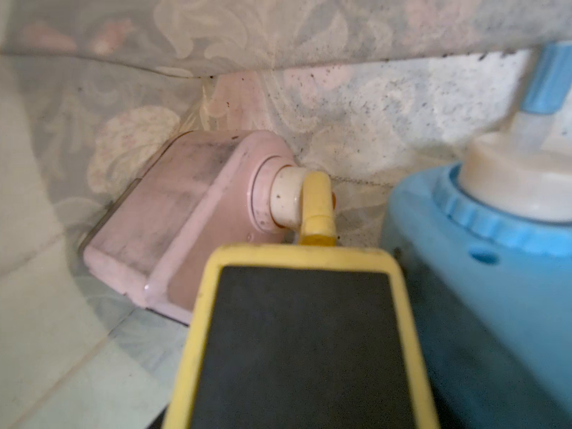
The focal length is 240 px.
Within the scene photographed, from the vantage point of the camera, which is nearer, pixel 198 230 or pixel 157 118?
pixel 198 230

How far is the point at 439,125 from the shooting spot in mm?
90

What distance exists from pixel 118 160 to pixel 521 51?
0.148 metres

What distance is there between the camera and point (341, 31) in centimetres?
8.0

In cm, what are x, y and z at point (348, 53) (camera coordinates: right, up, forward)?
(2.4, 5.7, 8.9)

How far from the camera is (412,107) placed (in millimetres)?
93

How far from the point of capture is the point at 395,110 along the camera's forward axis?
0.097 meters

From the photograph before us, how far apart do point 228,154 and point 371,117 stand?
6.4 centimetres

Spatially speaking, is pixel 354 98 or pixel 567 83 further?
pixel 354 98

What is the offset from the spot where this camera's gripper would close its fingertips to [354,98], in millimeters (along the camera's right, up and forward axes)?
(28, 95, 6)

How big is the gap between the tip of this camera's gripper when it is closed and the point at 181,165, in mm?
83

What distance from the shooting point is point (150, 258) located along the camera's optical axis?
0.084m

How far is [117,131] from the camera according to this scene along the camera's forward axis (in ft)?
0.328

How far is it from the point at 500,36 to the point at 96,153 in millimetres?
141

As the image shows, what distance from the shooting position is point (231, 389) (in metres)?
0.040

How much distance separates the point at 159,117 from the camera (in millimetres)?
115

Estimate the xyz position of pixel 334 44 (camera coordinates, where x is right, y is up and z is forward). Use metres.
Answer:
(0.018, 0.059, 0.086)

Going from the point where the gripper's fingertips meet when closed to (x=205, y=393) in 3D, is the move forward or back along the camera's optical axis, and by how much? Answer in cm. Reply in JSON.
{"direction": "back", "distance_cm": 5.7}

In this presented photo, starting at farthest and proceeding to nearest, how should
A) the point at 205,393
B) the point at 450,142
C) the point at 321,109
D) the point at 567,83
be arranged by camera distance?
the point at 321,109 → the point at 450,142 → the point at 567,83 → the point at 205,393

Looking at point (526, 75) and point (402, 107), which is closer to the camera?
point (526, 75)

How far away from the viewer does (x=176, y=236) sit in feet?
0.282

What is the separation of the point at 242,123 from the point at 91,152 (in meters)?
0.071

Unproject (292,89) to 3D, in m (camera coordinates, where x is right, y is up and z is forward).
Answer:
(0.003, 0.057, 0.115)

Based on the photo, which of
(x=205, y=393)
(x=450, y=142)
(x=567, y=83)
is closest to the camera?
(x=205, y=393)

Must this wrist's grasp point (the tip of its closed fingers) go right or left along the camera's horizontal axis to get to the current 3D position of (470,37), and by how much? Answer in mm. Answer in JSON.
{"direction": "right", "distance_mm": 53}

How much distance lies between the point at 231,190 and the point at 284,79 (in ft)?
0.194
